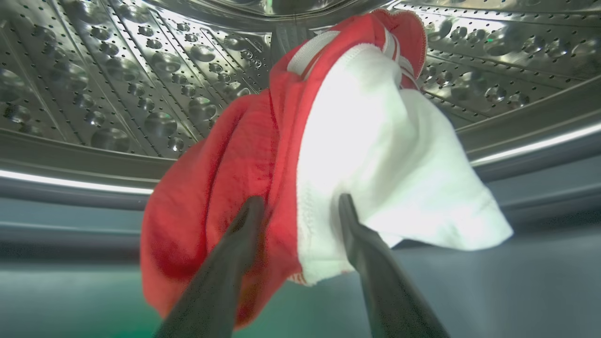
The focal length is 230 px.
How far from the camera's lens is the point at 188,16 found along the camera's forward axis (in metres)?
0.261

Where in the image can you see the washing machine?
(117, 94)

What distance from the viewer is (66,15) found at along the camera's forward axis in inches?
7.92
